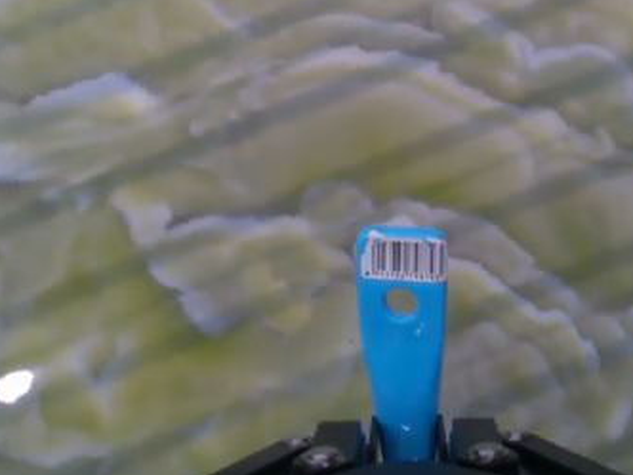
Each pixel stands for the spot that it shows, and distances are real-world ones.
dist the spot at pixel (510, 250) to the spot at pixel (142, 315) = 17 cm.
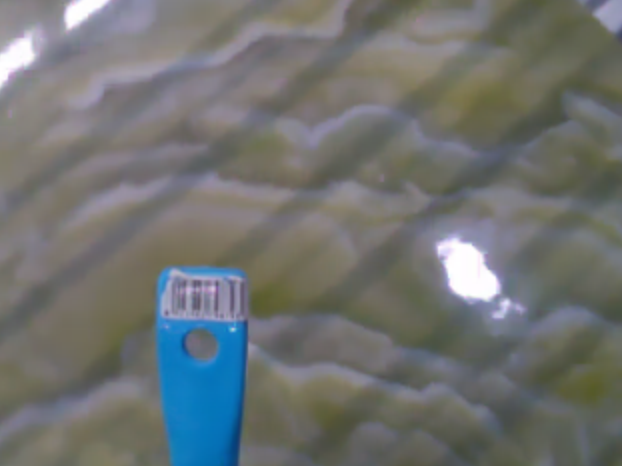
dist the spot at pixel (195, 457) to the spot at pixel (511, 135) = 28 cm.
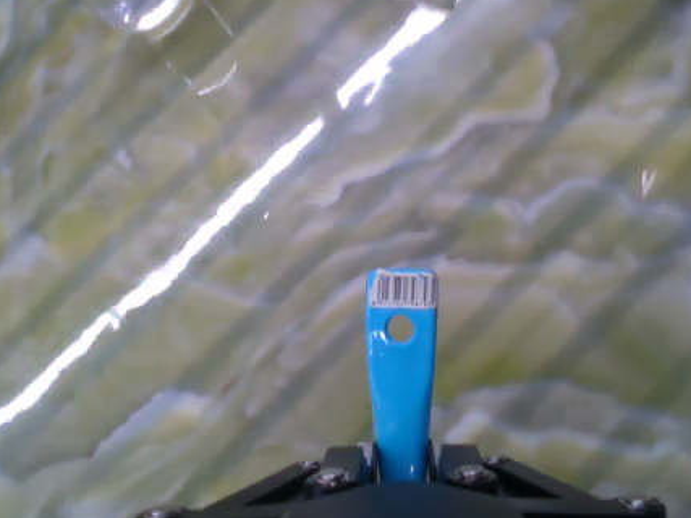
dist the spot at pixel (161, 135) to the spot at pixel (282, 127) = 6 cm.
